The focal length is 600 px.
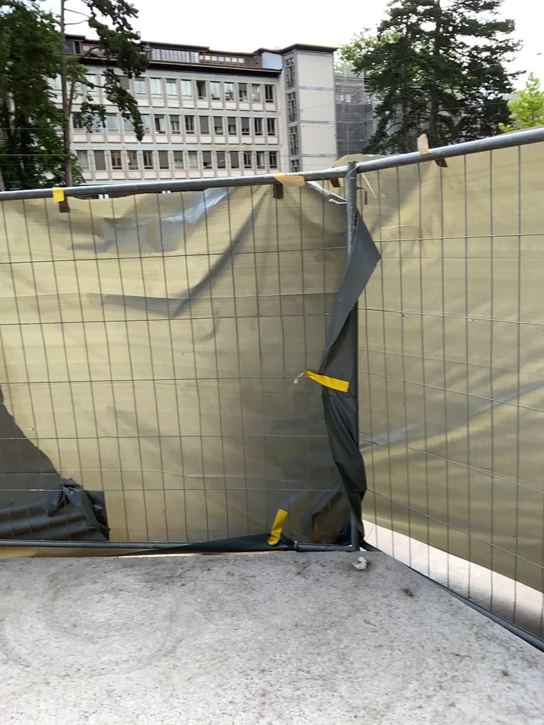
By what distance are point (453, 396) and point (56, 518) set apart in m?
2.13

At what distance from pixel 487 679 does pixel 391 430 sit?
4.46ft

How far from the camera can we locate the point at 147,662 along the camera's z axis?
2160 mm

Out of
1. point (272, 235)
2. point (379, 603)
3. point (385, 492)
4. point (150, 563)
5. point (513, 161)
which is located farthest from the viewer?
point (385, 492)

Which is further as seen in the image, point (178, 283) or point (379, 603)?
point (178, 283)

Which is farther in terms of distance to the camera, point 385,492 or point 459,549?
point 385,492

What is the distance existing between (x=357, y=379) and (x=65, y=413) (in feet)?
5.21

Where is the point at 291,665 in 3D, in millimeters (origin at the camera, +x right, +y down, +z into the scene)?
(64, 1049, 2074)

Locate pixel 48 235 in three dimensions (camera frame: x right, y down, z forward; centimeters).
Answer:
(-107, -60, 287)

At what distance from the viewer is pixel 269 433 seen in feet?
9.88

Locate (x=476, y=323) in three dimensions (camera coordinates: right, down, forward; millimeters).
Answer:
(882, -163, 2623)

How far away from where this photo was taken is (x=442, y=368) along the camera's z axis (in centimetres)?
283

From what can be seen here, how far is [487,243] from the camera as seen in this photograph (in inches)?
95.1

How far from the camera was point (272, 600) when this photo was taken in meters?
2.45

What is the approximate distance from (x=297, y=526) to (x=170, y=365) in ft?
3.42

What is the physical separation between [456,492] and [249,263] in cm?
147

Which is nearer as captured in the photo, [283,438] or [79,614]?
[79,614]

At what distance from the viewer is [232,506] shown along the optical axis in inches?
124

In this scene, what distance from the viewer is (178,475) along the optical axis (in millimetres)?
3199

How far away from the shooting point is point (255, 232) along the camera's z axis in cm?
268

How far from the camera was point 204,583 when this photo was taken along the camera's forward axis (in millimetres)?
2635

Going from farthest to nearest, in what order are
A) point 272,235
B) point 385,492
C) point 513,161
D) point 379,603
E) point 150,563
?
point 385,492
point 150,563
point 272,235
point 379,603
point 513,161

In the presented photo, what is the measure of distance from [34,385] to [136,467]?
699 millimetres
